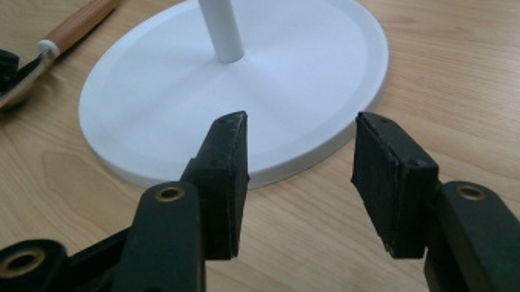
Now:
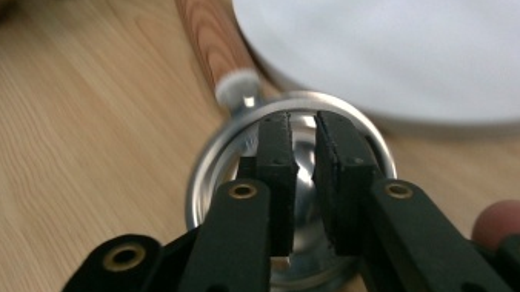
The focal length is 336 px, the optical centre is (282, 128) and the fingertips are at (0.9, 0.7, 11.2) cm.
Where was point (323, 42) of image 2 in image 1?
[143, 131]
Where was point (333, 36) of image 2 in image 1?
[150, 125]
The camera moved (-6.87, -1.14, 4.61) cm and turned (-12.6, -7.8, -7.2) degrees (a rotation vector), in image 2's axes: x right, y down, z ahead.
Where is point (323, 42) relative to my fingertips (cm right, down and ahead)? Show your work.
In image 1: (143, 131)
Lens distortion: small
Without the rotation = (143, 131) rotated by (12.6, 7.8, 7.2) degrees = (196, 43)
Parallax in x = 196 - 323 = -127 px
Pixels from centre = 196 - 282 = -86 px
Depth = (focal length * move right - pixels from centre * move ahead) / parallax = (336 * (-6.87) - (-86) * 4.61) / (-127) = (-2308.32 - (-396.46)) / (-127) = -1911.86 / (-127) = 15.1 cm
Right of the camera = (x - centre x) * depth / focal length = (323 - 282) * 15.1 / 336 = 1.8 cm
Down from the camera = (y - centre y) * depth / focal length = (42 - 128) * 15.1 / 336 = -3.9 cm
From the fingertips = (right, down, depth) - fingertips = (1.8, -3.9, 15.1) - (0.9, 0.7, 11.2) = (0.9, -4.6, 3.9) cm
Would the fingertips close on that exact spot? no
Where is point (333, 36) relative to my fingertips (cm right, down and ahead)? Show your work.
In image 1: (150, 125)
Lens distortion: small
Without the rotation = (150, 125) rotated by (12.6, 7.8, 7.2) degrees = (203, 38)
Parallax in x = 203 - 333 = -130 px
Pixels from centre = 203 - 282 = -79 px
Depth = (focal length * move right - pixels from centre * move ahead) / parallax = (336 * (-6.87) - (-79) * 4.61) / (-130) = (-2308.32 - (-364.19)) / (-130) = -1944.13 / (-130) = 15.0 cm
Right of the camera = (x - centre x) * depth / focal length = (333 - 282) * 15.0 / 336 = 2.3 cm
Down from the camera = (y - centre y) * depth / focal length = (36 - 128) * 15.0 / 336 = -4.1 cm
From the fingertips = (right, down, depth) - fingertips = (2.3, -4.1, 15.0) - (0.9, 0.7, 11.2) = (1.4, -4.8, 3.8) cm
Would the fingertips close on that exact spot? no
